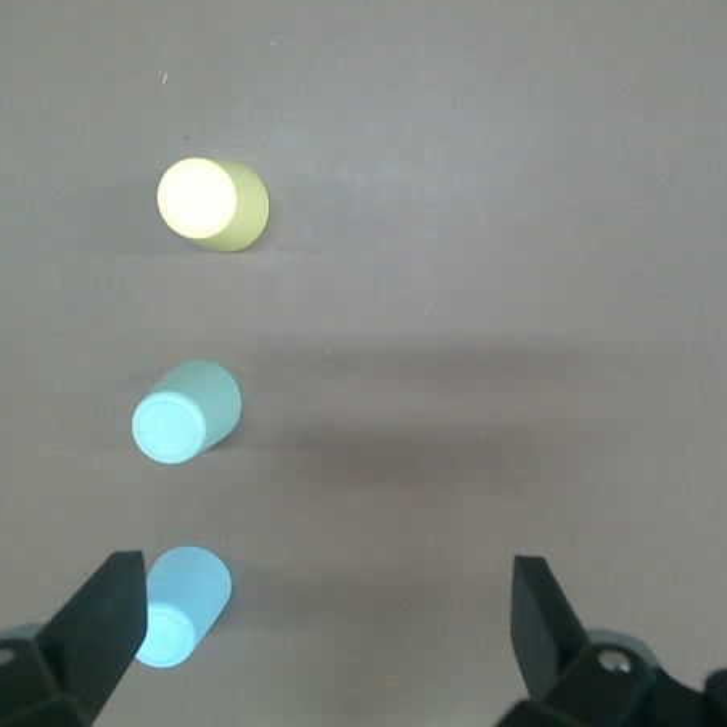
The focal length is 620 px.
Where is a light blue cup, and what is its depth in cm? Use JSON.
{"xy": [192, 409], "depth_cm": 46.5}
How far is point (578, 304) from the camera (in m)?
0.535
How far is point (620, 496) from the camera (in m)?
0.562
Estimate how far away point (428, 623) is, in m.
0.581
